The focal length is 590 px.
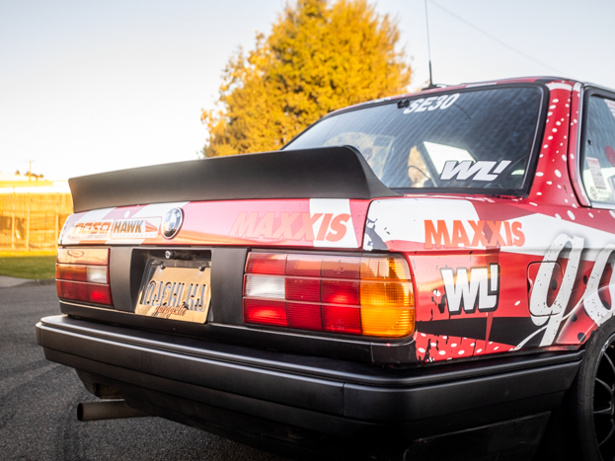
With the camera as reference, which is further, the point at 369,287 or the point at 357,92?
the point at 357,92

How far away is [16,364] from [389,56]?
19615 millimetres

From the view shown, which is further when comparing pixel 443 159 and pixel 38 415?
pixel 38 415

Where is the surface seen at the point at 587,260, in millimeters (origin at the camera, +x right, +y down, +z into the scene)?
(1025, 108, 2165)

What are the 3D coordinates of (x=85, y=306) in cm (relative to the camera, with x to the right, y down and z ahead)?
(-97, 33, 260)

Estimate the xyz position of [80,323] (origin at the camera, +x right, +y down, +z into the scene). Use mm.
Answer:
(-986, 403, 2579)

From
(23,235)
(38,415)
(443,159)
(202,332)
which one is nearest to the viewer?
(202,332)

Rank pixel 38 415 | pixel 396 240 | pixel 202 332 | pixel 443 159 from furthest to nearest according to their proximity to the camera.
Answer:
pixel 38 415 → pixel 443 159 → pixel 202 332 → pixel 396 240

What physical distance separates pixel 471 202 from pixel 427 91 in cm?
127

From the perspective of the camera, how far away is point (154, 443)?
9.73 feet

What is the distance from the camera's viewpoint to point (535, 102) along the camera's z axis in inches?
98.2

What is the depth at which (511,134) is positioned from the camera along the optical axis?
2.39 metres

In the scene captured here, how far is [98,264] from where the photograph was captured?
8.29 feet

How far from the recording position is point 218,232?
2.07 metres

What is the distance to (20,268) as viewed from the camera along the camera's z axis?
13110 millimetres

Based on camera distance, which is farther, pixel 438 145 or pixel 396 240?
pixel 438 145

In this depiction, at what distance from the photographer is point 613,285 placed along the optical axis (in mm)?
2288

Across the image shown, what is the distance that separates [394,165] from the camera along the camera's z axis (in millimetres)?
2669

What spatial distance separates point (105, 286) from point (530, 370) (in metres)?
1.68

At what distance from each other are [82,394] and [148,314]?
1.95 m

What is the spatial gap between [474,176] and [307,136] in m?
1.25

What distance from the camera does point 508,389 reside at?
6.05 ft

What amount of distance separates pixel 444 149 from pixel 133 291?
141 centimetres
